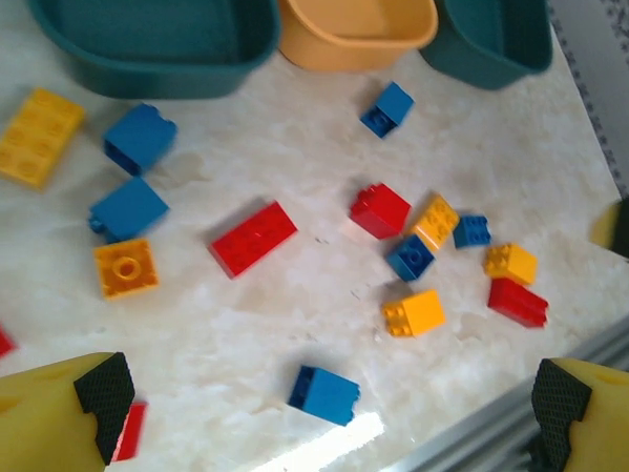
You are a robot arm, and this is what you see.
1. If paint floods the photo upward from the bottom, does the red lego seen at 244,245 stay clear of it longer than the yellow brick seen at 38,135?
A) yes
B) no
B
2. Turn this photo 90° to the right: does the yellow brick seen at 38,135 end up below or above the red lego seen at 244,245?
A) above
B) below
A
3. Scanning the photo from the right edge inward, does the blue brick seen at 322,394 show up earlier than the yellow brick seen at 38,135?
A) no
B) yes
B
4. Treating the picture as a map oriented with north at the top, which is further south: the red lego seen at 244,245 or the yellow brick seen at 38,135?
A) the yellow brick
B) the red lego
B
